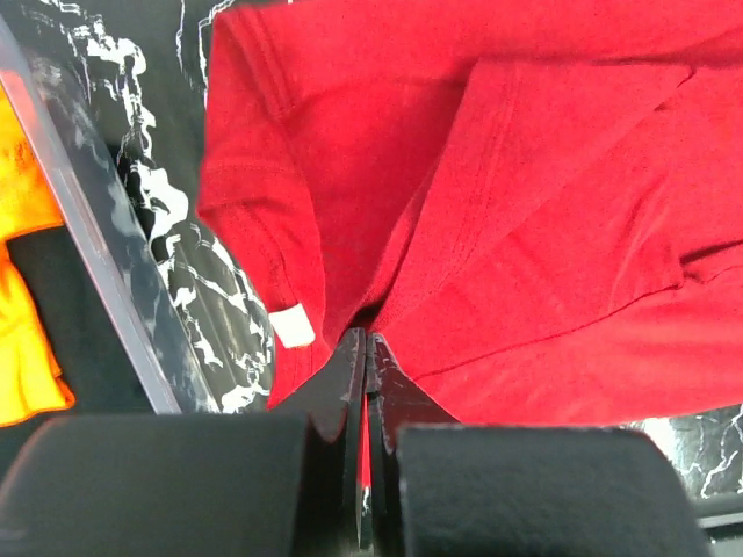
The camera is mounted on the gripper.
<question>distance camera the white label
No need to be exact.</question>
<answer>28 centimetres</answer>
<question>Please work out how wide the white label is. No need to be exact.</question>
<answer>2 centimetres</answer>
